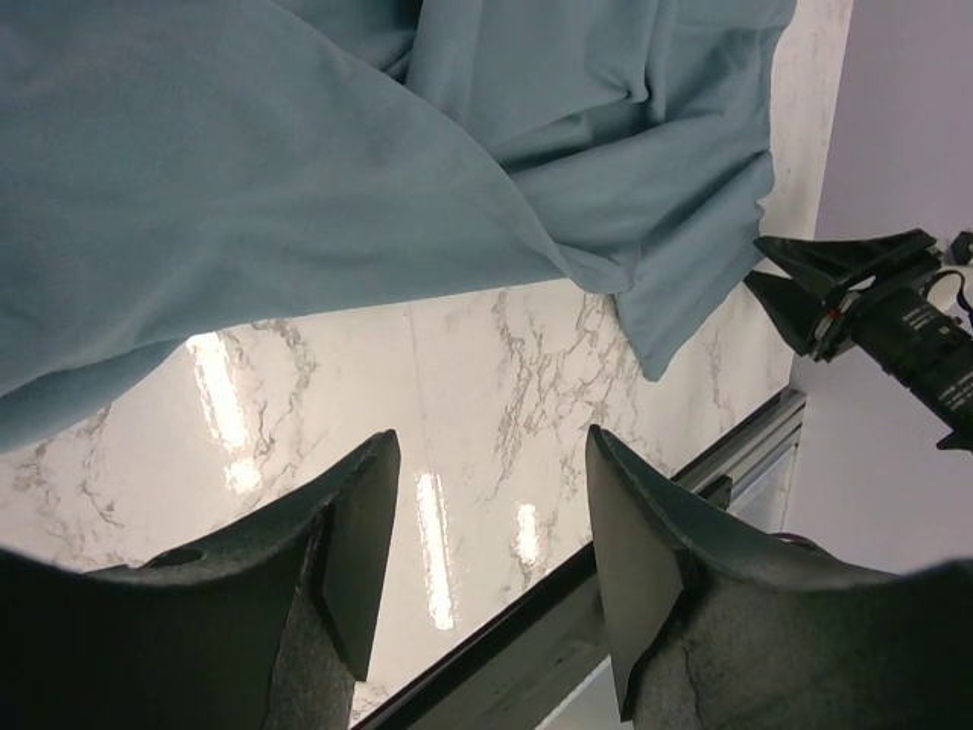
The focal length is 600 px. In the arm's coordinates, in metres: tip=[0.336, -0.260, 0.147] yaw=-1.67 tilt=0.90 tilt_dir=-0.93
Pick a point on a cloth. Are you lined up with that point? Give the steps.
Cloth: pixel (221, 163)
Going straight down, the gripper lands at: (264, 337)
Error right in the picture ≈ -0.018 m
Error up in the picture ≈ 0.068 m
Picture right, in the arm's axes = (cos(yaw), sin(yaw)) = (cos(-1.67), sin(-1.67)) = (-0.099, -0.995)
Picture up, in the arm's axes = (-sin(yaw), cos(yaw)) = (0.995, -0.099)
Move = error right × picture right + error up × picture up = -0.018 × (-0.099, -0.995) + 0.068 × (0.995, -0.099) = (0.069, 0.011) m
Target = tip + move = (0.336, -0.260) + (0.069, 0.011) = (0.405, -0.249) m
Length of the move = √(0.069² + 0.011²) = 0.070 m
Lined up (within 0.02 m)? 0.070 ≥ 0.02, so no
